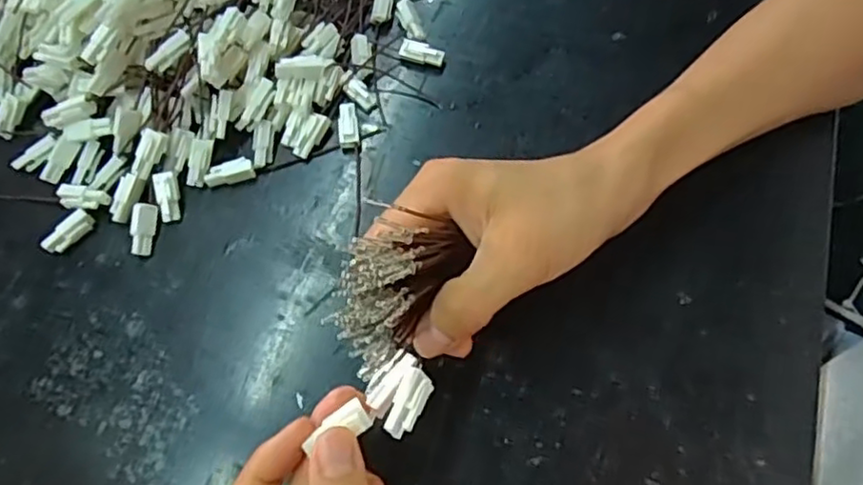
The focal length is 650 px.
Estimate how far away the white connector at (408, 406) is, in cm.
24.5
